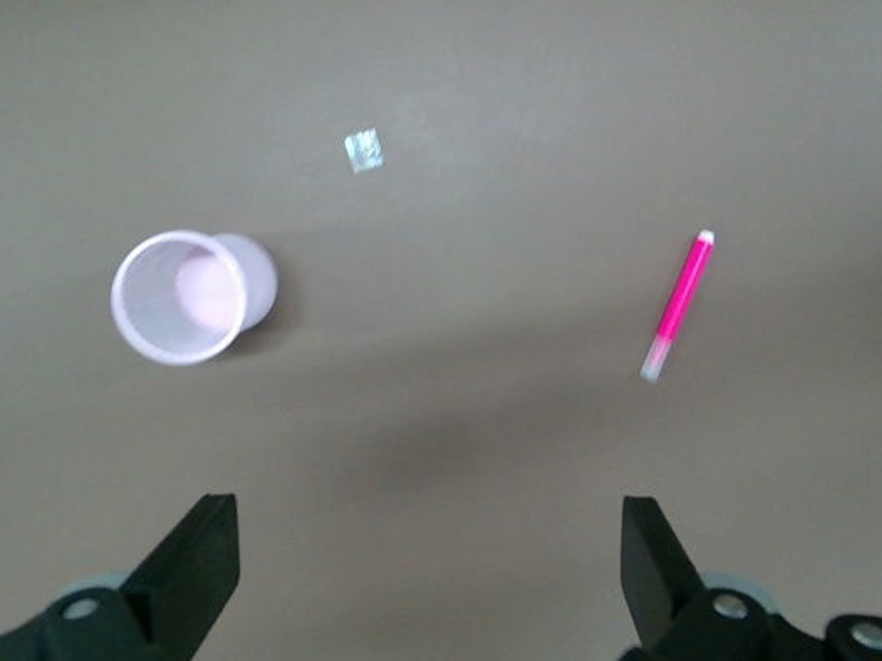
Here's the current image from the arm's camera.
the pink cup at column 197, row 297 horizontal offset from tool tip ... Left: 214 mm.
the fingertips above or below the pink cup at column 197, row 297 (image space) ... Below.
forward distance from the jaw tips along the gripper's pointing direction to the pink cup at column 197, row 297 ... 363 mm.
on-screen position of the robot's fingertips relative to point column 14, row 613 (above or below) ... Above.
